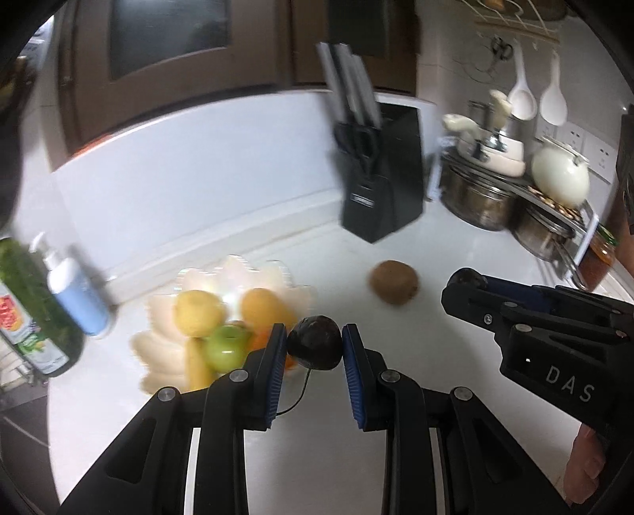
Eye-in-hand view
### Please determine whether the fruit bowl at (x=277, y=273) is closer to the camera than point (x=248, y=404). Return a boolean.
false

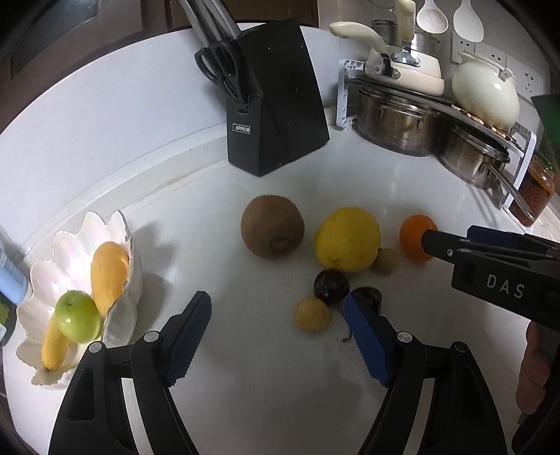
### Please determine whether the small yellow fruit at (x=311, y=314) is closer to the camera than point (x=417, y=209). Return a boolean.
true

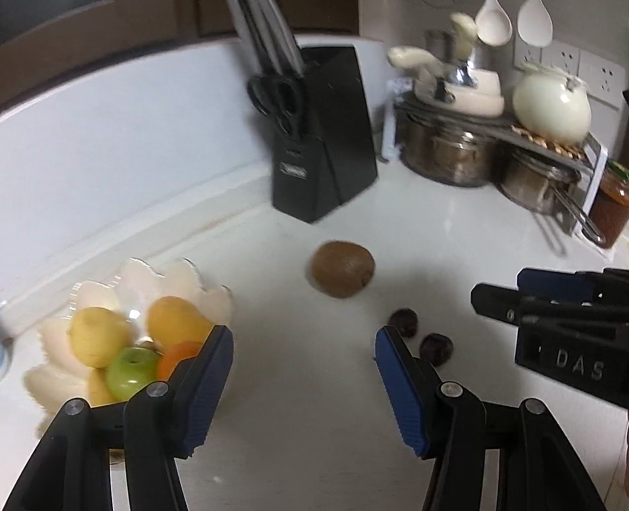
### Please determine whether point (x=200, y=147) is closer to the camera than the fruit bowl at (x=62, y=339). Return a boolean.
false

